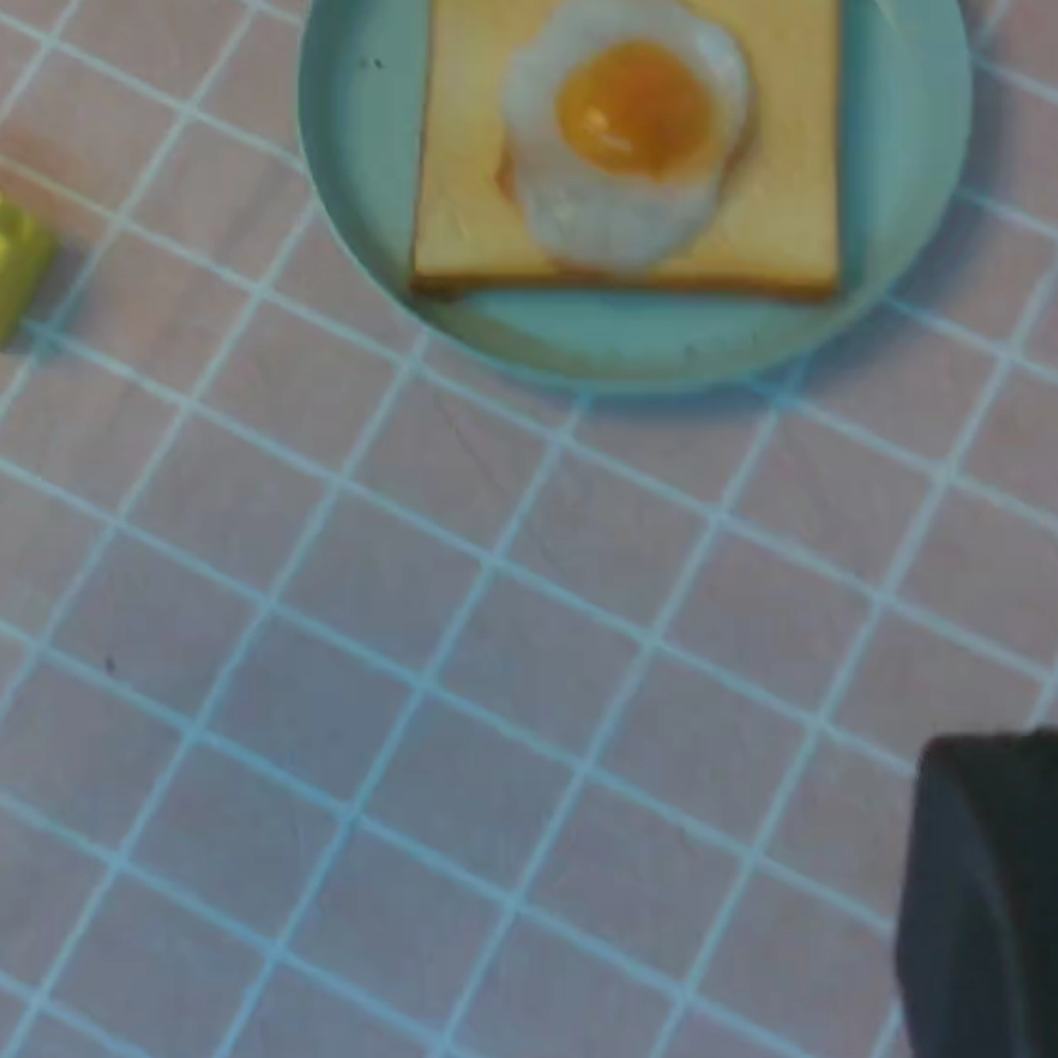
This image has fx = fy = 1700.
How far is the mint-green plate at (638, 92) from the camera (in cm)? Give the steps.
Real span ≈ 19.0 cm
Edges: (300, 92), (970, 92)
Span in the image = 970 - 300 = 670 px
Depth = focal length * real span / span in the image = 1700 * 19.0 / 670 = 48.2 cm
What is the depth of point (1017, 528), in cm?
46.8
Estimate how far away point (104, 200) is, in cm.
50.6
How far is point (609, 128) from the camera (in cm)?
47.2
